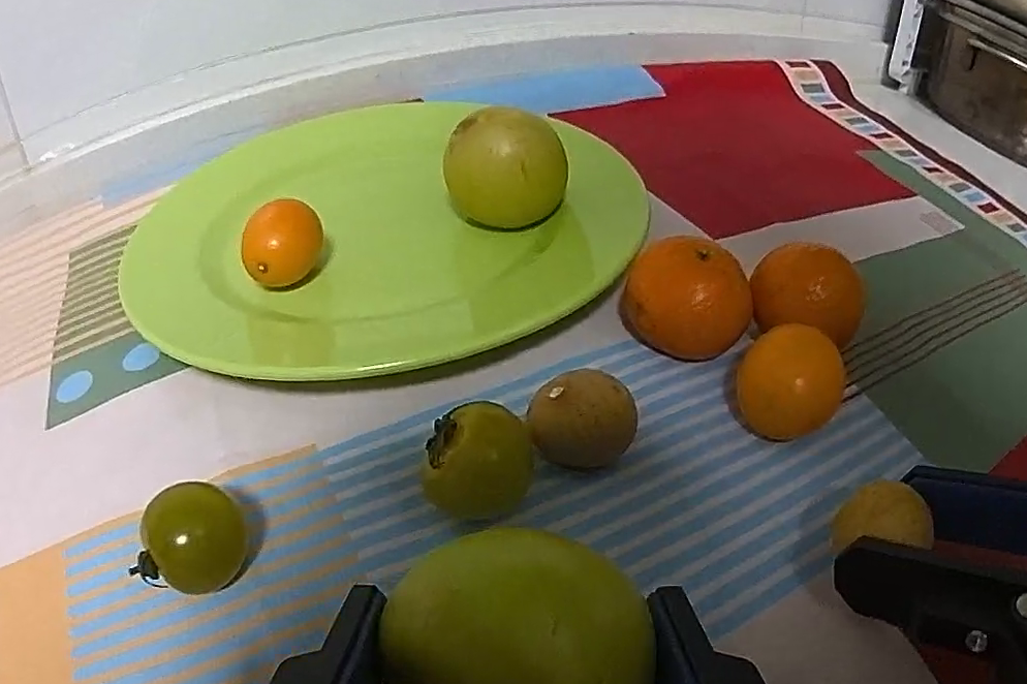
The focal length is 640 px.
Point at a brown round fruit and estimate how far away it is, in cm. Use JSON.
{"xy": [583, 420], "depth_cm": 15.9}
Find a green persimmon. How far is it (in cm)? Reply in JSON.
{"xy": [477, 458], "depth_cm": 14.8}
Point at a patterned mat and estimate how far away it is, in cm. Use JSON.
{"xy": [978, 358], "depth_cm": 20.9}
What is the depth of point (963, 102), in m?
0.40
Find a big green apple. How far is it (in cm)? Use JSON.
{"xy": [519, 657], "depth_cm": 8.9}
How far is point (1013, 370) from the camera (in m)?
0.20
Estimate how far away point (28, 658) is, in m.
0.13
